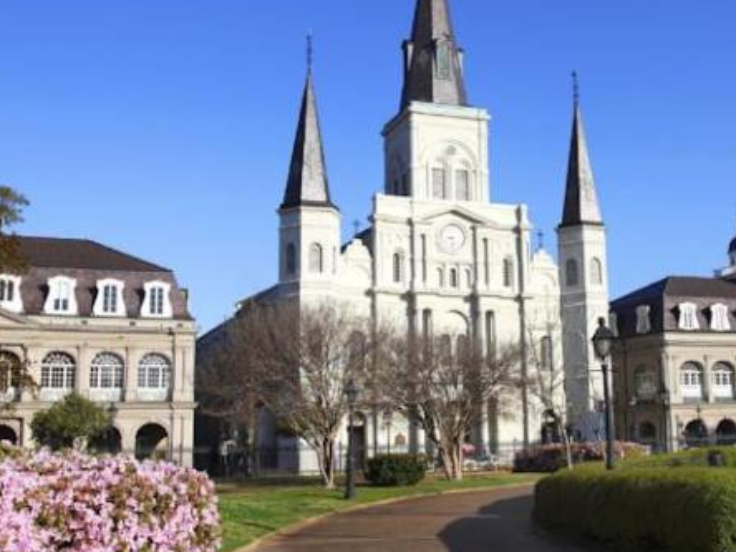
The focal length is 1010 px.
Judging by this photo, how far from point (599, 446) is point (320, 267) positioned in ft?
73.6

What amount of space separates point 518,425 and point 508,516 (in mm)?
41901

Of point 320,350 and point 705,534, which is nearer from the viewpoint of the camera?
point 705,534

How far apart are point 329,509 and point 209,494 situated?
13.7m

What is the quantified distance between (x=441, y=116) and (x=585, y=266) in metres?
14.3

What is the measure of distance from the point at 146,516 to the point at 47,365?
47.2 m

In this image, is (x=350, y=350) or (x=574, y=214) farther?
(x=574, y=214)

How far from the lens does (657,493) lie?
46.2 feet

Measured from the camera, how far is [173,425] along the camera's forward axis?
185 feet

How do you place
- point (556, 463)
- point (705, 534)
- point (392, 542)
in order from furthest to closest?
1. point (556, 463)
2. point (392, 542)
3. point (705, 534)

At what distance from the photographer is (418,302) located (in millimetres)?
64732

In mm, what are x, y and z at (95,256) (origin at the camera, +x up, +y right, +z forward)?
(1149, -15604, 60026)

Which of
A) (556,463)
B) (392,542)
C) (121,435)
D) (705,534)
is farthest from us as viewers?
(121,435)

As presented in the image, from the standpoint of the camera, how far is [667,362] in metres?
67.4

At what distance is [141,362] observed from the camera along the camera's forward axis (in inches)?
2251

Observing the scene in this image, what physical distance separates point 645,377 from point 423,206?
19.8 m

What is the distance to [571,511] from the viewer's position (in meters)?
17.7

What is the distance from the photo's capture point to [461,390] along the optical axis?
45.5 m

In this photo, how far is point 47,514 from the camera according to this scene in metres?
10.2

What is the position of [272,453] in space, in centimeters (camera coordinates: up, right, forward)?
(-1073, -571, 6214)

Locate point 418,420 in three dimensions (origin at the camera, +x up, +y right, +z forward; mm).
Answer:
(-6610, 2335, 46447)

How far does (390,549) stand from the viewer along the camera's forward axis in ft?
57.1

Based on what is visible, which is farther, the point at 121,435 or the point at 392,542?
the point at 121,435
